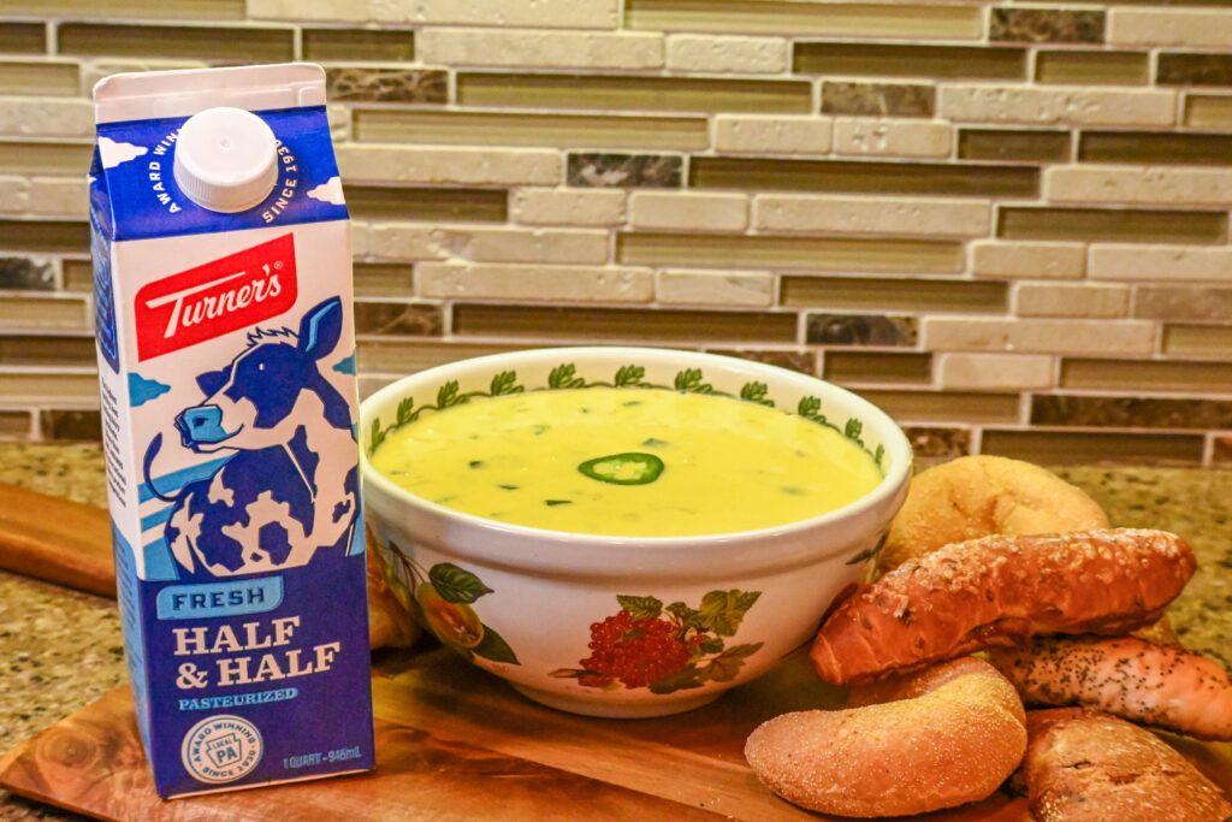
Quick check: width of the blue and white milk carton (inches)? 3.3 inches
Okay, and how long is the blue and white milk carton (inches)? 9.3 inches
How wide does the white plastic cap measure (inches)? 1.3 inches
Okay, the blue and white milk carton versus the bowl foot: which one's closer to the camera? the blue and white milk carton
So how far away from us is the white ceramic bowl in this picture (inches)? 28.8 inches
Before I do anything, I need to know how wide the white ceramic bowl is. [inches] 7.2 inches
